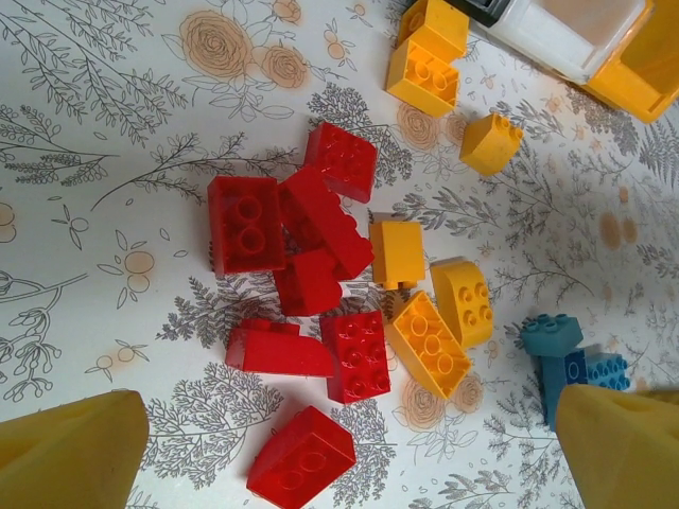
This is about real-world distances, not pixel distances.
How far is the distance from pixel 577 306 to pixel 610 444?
0.346 meters

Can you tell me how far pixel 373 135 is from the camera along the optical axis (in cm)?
28.1

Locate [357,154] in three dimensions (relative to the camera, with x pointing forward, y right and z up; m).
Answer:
(0.248, 0.008, 0.060)

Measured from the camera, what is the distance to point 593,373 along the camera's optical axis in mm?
342

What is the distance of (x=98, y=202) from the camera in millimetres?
193

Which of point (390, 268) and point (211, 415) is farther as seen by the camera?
point (390, 268)

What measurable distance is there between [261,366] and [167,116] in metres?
0.137

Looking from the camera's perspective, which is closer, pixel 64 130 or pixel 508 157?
pixel 64 130

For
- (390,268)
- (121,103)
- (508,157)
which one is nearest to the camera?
(121,103)

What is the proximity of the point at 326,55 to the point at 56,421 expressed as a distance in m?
0.255

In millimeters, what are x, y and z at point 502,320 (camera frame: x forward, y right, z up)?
(324, 125, -52)

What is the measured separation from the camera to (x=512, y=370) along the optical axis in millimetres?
324

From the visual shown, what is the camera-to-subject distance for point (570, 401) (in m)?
0.088

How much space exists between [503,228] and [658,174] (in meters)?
0.308

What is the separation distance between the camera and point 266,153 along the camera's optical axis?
239 mm

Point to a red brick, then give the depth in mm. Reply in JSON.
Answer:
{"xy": [302, 457], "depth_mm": 202}

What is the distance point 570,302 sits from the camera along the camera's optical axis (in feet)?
1.223

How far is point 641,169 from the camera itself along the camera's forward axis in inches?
18.72
